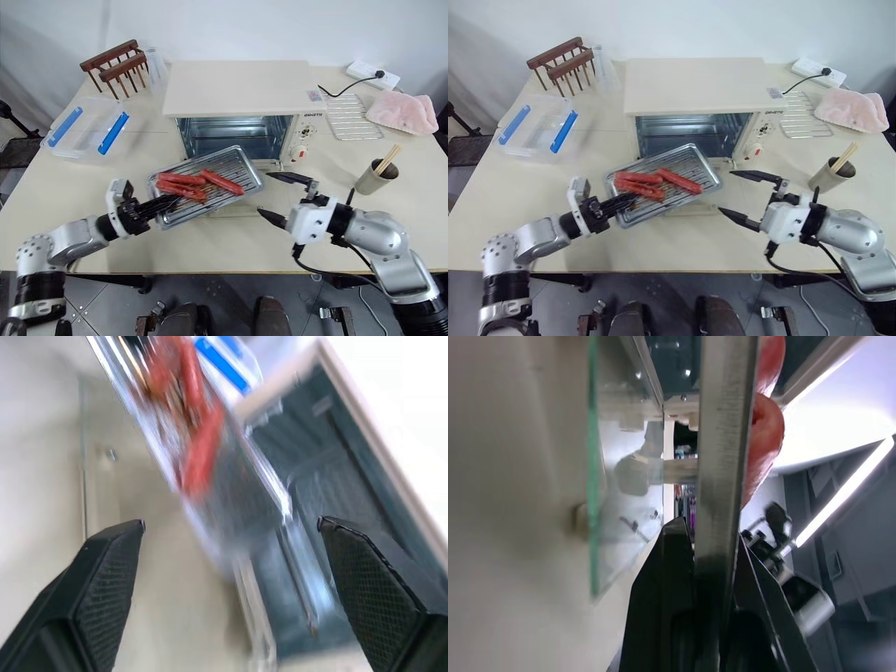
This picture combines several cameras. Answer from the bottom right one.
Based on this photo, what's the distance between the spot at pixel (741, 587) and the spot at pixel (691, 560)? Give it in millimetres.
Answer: approx. 13 millimetres
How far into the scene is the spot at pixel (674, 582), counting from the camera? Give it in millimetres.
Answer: approx. 63 millimetres
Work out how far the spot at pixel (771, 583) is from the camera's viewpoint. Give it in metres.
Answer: approx. 0.068 metres
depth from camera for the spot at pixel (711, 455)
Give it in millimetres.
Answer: approx. 55 millimetres
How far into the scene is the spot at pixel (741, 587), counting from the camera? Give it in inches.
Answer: approx. 2.5 inches
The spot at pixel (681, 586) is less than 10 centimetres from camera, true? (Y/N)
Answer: Y
